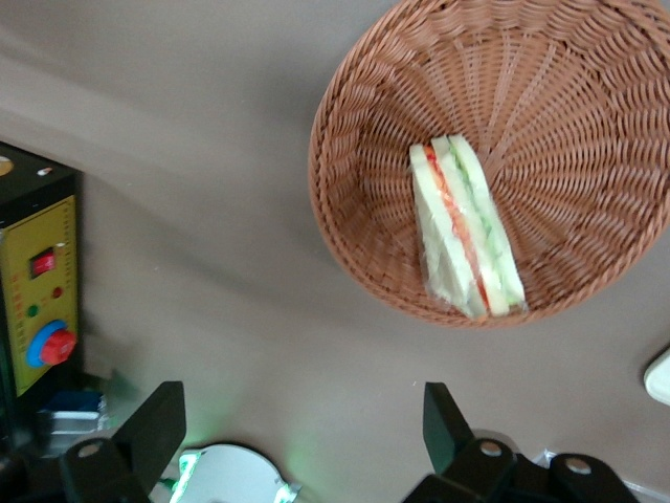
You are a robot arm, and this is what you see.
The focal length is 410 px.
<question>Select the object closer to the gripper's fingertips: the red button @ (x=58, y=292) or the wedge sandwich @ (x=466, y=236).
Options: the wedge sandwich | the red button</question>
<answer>the wedge sandwich</answer>
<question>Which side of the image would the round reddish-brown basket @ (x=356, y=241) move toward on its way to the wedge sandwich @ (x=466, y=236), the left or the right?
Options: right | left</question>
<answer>right</answer>
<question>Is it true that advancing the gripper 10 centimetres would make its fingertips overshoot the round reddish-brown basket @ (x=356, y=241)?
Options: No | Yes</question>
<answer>No</answer>
